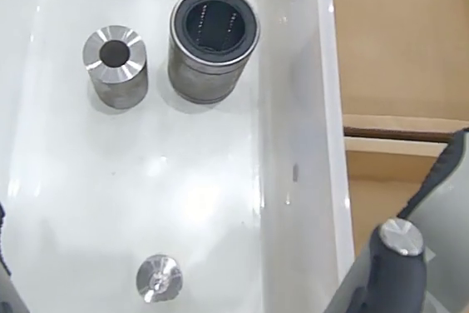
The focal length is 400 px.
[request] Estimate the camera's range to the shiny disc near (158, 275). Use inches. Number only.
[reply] 8.2
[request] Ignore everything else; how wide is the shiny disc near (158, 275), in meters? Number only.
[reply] 0.025
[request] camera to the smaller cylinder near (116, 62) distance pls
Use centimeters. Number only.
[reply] 24.9
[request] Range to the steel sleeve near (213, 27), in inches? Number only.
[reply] 9.9
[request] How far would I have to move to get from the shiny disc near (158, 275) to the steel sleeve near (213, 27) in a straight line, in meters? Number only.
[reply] 0.149
